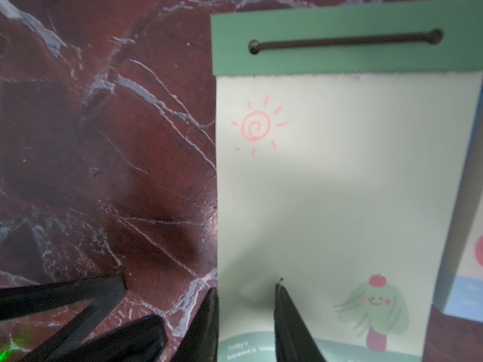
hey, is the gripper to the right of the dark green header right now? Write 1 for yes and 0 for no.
0
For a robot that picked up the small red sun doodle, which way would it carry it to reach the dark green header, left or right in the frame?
right
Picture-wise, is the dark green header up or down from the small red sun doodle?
up
